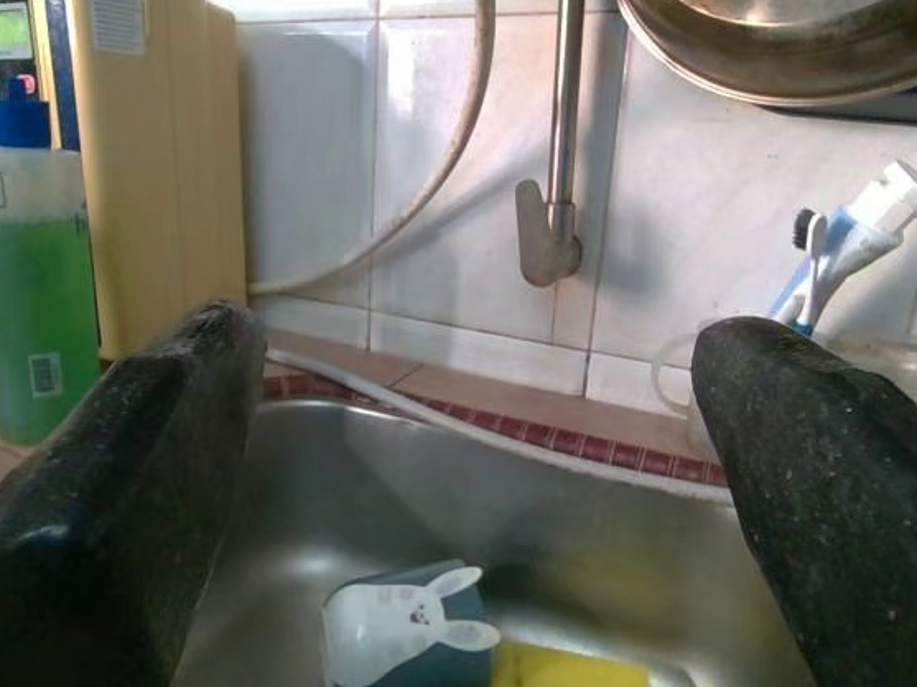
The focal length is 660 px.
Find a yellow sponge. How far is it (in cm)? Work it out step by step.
Position in the image: (530, 674)
Opposite edges: (494, 672), (646, 672)
Apparent size = 646 - 494 = 152 px
Real size ≈ 9.4 cm
Distance = focal length * real size / apparent size = 660 * 9.4 / 152 = 40.8 cm
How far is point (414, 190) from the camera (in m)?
0.54
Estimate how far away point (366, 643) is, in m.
0.39
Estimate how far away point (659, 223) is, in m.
0.46
